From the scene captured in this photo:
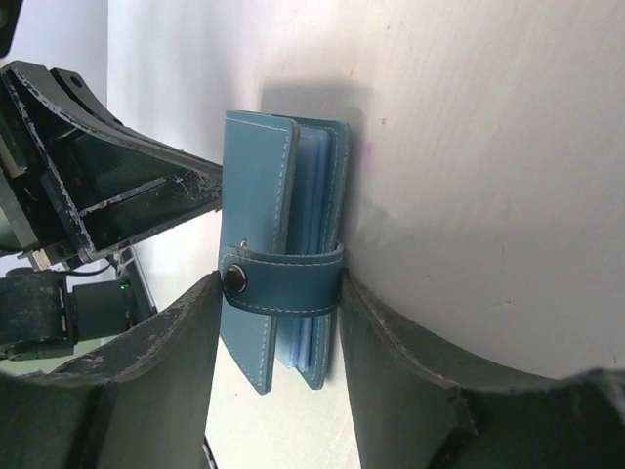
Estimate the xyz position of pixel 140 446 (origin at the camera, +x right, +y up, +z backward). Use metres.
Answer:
(-0.027, -0.033, -0.063)

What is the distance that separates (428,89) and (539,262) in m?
0.053

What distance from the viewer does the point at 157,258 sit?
392 millimetres

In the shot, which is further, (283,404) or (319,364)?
(283,404)

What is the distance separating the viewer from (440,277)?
0.387 ft

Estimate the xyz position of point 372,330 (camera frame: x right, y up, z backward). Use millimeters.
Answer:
(13, -22, -96)

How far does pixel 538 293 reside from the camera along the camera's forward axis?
0.315 ft

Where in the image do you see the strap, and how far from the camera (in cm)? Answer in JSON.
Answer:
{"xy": [283, 278], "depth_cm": 13.4}

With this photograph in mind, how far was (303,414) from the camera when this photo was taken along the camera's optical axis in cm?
18.6

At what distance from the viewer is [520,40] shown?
9.4cm

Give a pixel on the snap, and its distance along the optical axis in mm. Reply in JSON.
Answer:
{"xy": [233, 279], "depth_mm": 137}

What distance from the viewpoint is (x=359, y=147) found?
0.463 ft

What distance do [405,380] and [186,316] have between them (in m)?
0.054

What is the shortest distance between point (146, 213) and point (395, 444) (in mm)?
172

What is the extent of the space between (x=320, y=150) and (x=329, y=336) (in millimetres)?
68

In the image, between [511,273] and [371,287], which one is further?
[371,287]

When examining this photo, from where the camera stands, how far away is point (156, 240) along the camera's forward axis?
0.393m

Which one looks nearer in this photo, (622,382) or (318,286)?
(622,382)

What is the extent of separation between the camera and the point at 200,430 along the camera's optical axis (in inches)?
4.24
